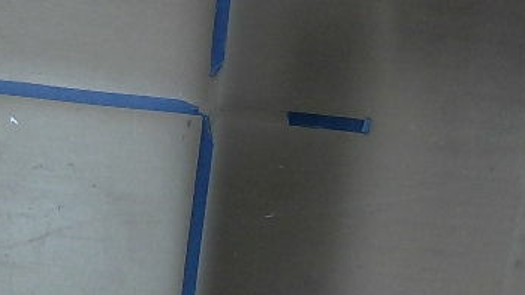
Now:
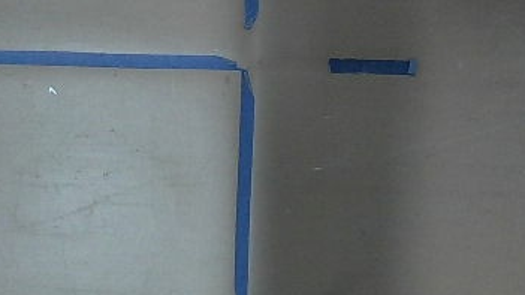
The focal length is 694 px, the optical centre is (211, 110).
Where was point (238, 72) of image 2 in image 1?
[199, 117]
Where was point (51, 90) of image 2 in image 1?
[12, 120]
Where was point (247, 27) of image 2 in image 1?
[212, 75]
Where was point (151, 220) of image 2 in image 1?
[102, 255]
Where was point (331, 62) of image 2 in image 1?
[289, 115]
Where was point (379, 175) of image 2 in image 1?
[326, 227]
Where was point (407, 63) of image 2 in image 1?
[362, 122]
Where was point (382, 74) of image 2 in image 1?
[337, 130]
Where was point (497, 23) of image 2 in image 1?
[448, 91]
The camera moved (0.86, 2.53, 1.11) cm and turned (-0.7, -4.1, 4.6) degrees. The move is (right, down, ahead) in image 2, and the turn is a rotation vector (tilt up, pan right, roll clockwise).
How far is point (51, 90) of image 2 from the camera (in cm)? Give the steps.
In image 1: (12, 120)
Lens distortion: small
Without the rotation = (12, 120) rotated by (0.7, 4.1, -4.6) degrees = (66, 125)
Disparity in y = 125 - 90 = 35 px
Pixels from centre = 125 - 110 = 15 px
Depth = (focal length * move down - pixels from centre * move ahead) / disparity = (694 * 2.53 - 15 * 1.11) / 35 = (1755.82 - 16.65) / 35 = 1739.17 / 35 = 49.7 cm
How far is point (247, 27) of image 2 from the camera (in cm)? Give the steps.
In image 1: (212, 75)
Lens distortion: small
Without the rotation = (212, 75) rotated by (0.7, 4.1, -4.6) degrees = (259, 64)
Disparity in y = 64 - 27 = 37 px
Pixels from centre = 64 - 110 = -46 px
Depth = (focal length * move down - pixels from centre * move ahead) / disparity = (694 * 2.53 - (-46) * 1.11) / 37 = (1755.82 - (-51.06)) / 37 = 1806.88 / 37 = 48.8 cm
